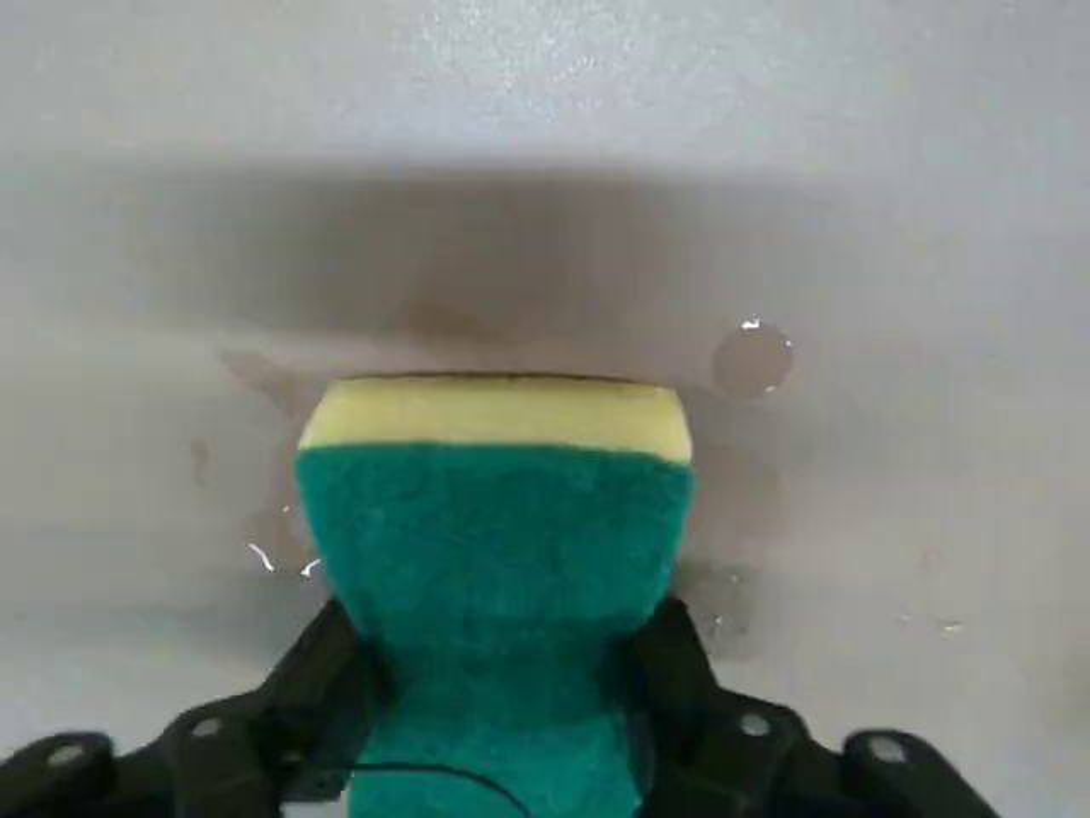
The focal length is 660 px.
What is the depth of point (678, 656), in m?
0.114
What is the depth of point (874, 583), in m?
0.158
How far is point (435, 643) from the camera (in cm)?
11.9
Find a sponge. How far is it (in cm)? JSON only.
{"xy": [498, 518], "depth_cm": 11.0}
